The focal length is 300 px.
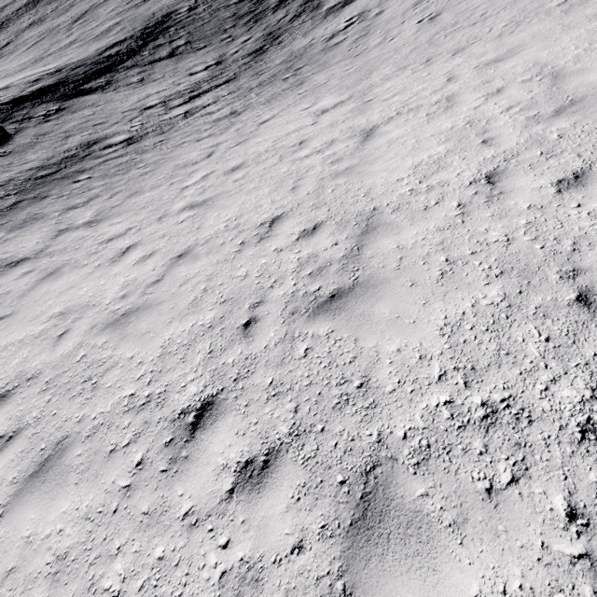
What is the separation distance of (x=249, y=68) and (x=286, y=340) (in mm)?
20094

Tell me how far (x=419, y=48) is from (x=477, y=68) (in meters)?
4.26

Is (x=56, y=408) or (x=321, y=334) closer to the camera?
(x=321, y=334)

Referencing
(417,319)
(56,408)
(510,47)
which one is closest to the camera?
(417,319)

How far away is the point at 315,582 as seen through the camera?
2.39 m

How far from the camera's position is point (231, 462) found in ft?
10.6

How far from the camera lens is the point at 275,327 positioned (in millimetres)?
4383

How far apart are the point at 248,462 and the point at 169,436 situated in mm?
1153

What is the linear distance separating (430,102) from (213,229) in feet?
22.2

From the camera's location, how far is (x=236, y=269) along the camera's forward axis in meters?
5.73

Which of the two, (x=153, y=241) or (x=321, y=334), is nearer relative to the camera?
(x=321, y=334)

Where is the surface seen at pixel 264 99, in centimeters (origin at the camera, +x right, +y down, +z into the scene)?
(-162, -947, 1420)

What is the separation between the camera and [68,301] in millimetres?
6727

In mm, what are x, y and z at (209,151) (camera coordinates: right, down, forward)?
(-3490, -5756, 11695)

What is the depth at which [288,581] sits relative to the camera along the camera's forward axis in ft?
8.01

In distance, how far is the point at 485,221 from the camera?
4.50 m

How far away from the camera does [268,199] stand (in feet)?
24.2

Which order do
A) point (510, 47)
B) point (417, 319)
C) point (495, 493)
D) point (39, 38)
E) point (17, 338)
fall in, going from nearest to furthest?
point (495, 493) < point (417, 319) < point (17, 338) < point (510, 47) < point (39, 38)

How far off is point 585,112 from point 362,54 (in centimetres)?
1148

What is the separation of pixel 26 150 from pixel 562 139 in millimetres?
24530

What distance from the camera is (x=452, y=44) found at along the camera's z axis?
10430mm

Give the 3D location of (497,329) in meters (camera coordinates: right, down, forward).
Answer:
(2.22, 0.35, 3.32)

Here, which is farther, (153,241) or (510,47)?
(510,47)
